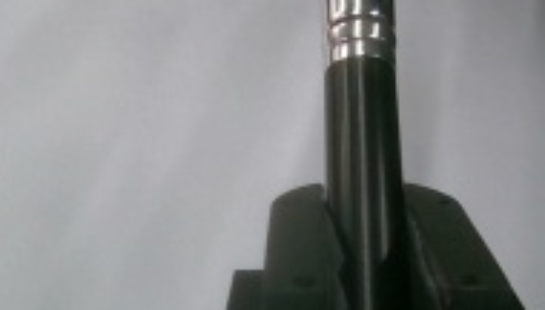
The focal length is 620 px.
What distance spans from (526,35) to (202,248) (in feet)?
0.650

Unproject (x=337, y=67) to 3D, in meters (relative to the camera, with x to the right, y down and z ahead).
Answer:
(0.009, -0.013, 0.092)

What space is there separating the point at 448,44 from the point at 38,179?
7.58 inches

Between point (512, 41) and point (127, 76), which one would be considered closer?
point (127, 76)

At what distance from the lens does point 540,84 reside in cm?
28.5

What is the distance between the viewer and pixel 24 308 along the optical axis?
19.6cm

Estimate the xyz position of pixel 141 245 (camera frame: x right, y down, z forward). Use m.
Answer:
(-0.045, 0.031, 0.215)

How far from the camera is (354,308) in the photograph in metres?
0.078

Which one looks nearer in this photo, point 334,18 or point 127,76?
point 334,18

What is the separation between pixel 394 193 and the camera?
3.33 inches

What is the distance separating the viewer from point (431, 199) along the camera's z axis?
8.8 centimetres

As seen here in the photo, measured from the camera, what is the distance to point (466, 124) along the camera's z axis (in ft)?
0.867

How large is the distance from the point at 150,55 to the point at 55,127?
0.180ft

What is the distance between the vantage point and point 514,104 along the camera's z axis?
0.902 ft

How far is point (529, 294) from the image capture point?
0.694 feet

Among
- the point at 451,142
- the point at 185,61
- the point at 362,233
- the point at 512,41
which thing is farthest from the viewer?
the point at 512,41

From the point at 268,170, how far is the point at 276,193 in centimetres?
1.1

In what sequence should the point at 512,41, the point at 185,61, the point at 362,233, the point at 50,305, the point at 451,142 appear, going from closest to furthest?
the point at 362,233
the point at 50,305
the point at 451,142
the point at 185,61
the point at 512,41

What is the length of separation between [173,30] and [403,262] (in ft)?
0.755

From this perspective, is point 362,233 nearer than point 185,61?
Yes

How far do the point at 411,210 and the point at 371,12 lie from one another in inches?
1.21

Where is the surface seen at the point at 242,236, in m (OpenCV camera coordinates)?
(-0.011, 0.029, 0.220)

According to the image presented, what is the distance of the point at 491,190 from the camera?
24.1 cm
